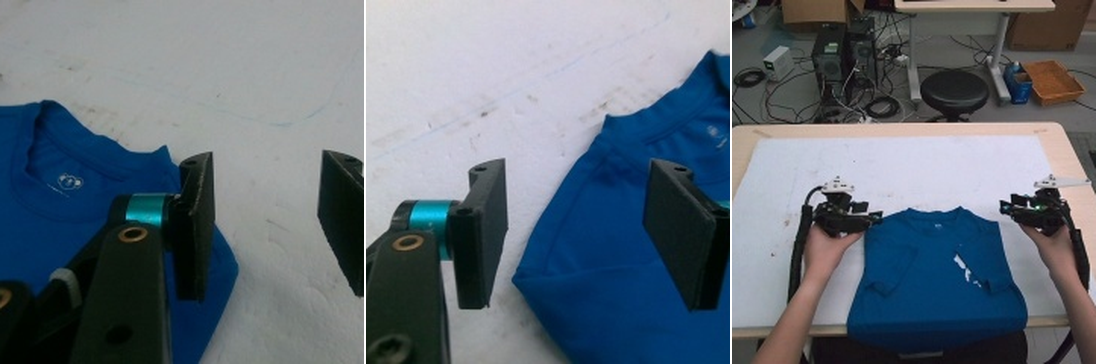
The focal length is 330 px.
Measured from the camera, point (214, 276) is 0.157 m away.
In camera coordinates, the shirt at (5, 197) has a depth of 0.233 m.
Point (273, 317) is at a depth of 0.142 m.
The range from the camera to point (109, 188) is 0.211 m.
